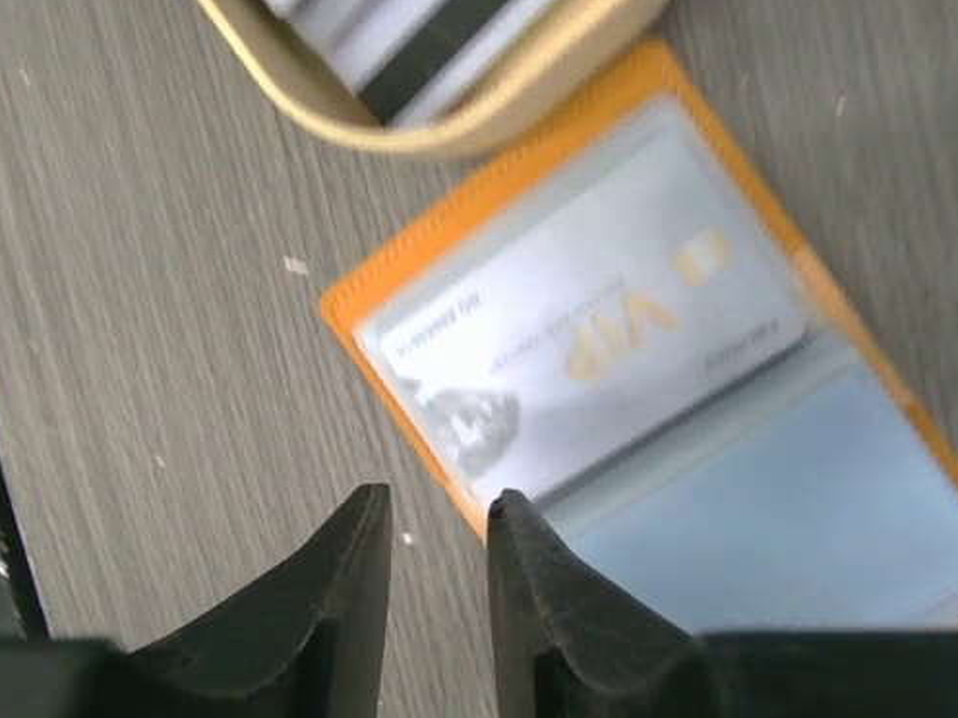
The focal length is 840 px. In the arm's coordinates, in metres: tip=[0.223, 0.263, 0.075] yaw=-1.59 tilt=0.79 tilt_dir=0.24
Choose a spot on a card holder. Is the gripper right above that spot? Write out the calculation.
Card holder: at (600, 328)
Going straight down, the gripper lands at: (496, 452)
Offset right in the image ~ 0.025 m
Offset up in the image ~ 0.030 m
Image right, in the arm's axes = (cos(yaw), sin(yaw)) = (cos(-1.59), sin(-1.59)) = (-0.019, -1.000)
Image up, in the arm's axes = (-sin(yaw), cos(yaw)) = (1.000, -0.019)
Move = offset right * image right + offset up * image up = 0.025 * (-0.019, -1.000) + 0.030 * (1.000, -0.019) = (0.030, -0.026) m
New position = tip + move = (0.223, 0.263) + (0.030, -0.026) = (0.253, 0.237) m
Length of the move = sqrt(0.030**2 + (-0.026)**2) = 0.040 m
Lined up (within 0.02 m)? 0.040 >= 0.02, so no
